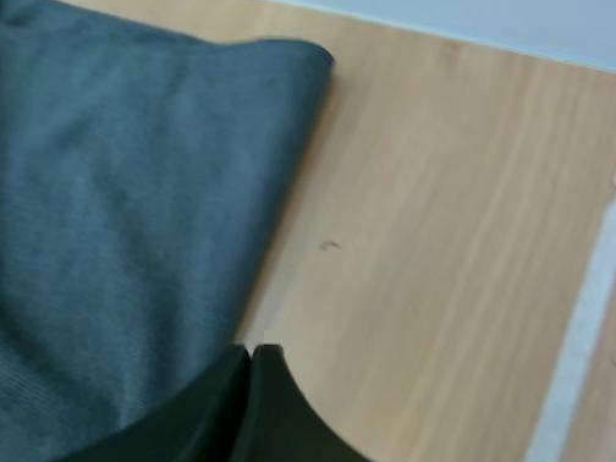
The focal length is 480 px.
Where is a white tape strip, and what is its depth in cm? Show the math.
Location: (543, 455)
Edge pixels: (562, 347), (590, 355)
Size in pixels = sqrt((590 - 562)^2 + (355 - 347)^2) = 29 px
Physical size: about 1.2 cm
Distance = focal length * physical size / size in pixels = 480 * 1.2 / 29 = 19.9 cm
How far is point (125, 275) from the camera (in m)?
0.27
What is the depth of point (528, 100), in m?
0.26
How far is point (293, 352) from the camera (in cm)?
24.2
